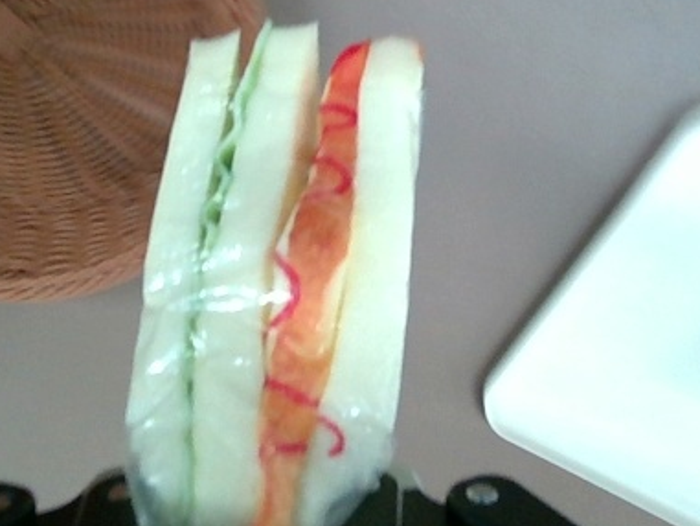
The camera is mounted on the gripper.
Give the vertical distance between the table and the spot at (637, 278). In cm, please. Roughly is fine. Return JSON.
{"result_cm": 0}
